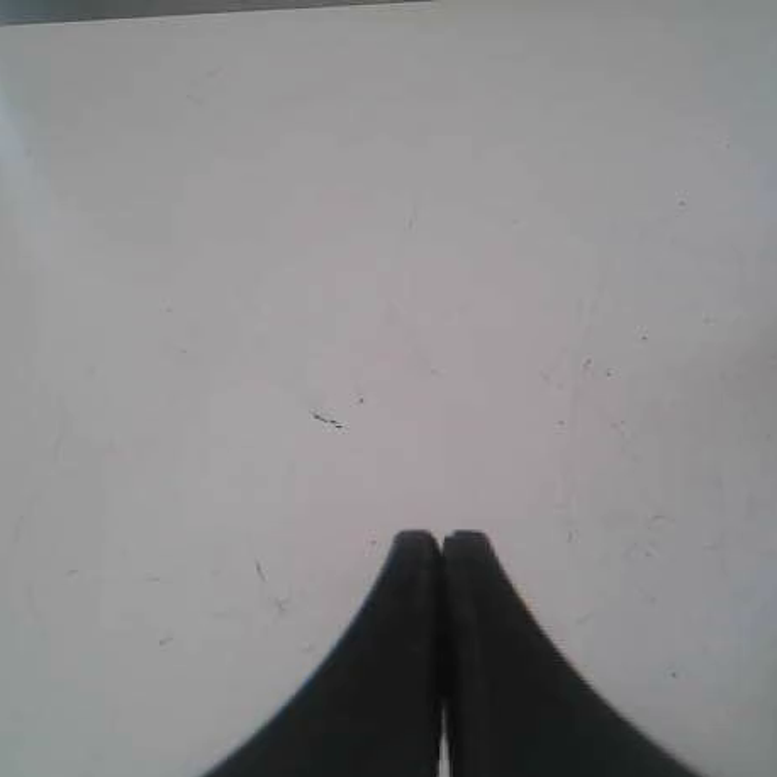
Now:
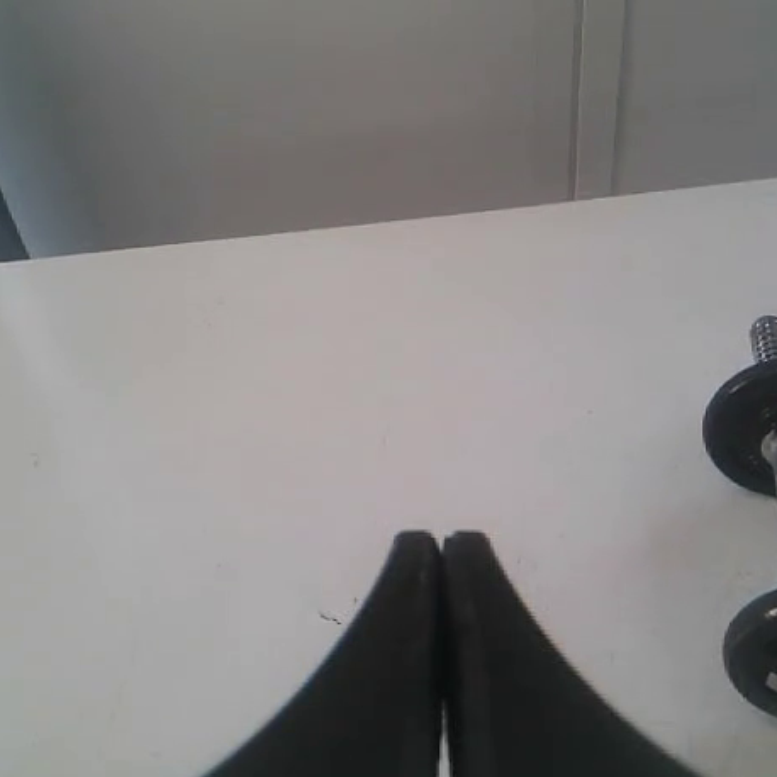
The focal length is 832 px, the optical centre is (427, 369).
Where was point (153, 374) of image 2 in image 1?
[122, 147]
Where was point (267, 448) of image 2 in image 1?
[258, 229]
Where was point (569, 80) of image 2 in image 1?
out of view
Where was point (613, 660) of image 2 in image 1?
[725, 489]
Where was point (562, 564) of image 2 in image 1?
[648, 372]
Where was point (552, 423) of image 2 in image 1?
[631, 216]
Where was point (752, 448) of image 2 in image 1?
out of view
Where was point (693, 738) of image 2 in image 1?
out of view
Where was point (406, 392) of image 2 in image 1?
[440, 178]
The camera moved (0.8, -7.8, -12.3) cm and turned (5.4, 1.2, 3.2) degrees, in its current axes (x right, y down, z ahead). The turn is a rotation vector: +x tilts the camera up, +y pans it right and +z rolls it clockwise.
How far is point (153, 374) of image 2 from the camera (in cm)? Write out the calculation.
Same point in image 1: (122, 147)
Lens distortion: small
Corrected for the turn = (122, 147) rotated by (-5.4, -1.2, -3.2) degrees = (99, 245)
Shift in y = 245 - 374 = -129 px
Pixels from centre = 245 - 369 = -124 px
Depth = (focal length * move down - pixels from centre * move ahead) / shift = (832 * (-7.8) - (-124) * (-12.3)) / (-129) = (-6489.6 - 1525.2) / (-129) = -8014.8 / (-129) = 62.1 cm
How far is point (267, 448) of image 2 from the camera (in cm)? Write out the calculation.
Same point in image 1: (258, 229)
Lens distortion: small
Corrected for the turn = (258, 229) rotated by (-5.4, -1.2, -3.2) degrees = (236, 318)
Shift in y = 318 - 448 = -130 px
Pixels from centre = 318 - 369 = -51 px
Depth = (focal length * move down - pixels from centre * move ahead) / shift = (832 * (-7.8) - (-51) * (-12.3)) / (-130) = (-6489.6 - 627.3) / (-130) = -7116.9 / (-130) = 54.7 cm
